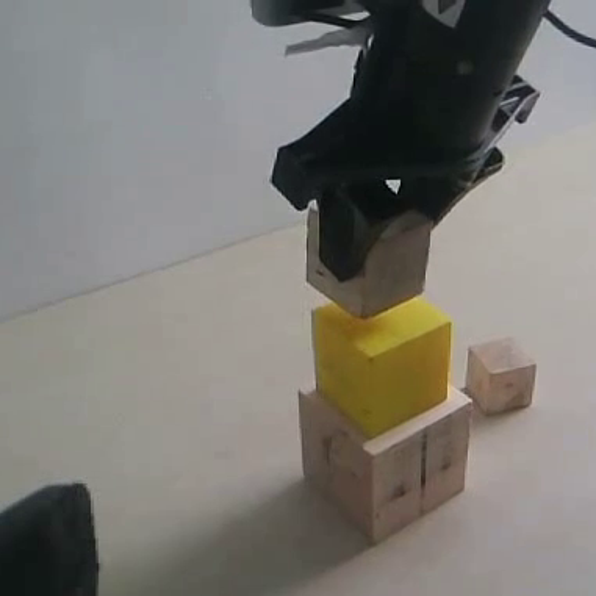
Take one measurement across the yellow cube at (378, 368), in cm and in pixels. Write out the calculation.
Actual span ≈ 8.0 cm
Endpoints: (316, 372), (447, 365)
Span in the image = √((447 - 316)² + (372 - 365)²) = 131 px
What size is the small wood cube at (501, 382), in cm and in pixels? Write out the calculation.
Actual span ≈ 5.5 cm
Endpoints: (501, 340), (501, 412)
Span in the image = 412 - 340 = 72 px
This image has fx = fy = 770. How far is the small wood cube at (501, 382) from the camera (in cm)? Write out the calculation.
Depth = focal length · actual span / span in the image = 770 · 5.5 / 72 = 58.8 cm
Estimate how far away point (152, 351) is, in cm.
65.7
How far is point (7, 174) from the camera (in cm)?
64.1
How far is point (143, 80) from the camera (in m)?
0.675
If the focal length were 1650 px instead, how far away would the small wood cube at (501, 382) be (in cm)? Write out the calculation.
Depth = focal length · actual span / span in the image = 1650 · 5.5 / 72 = 126.0 cm
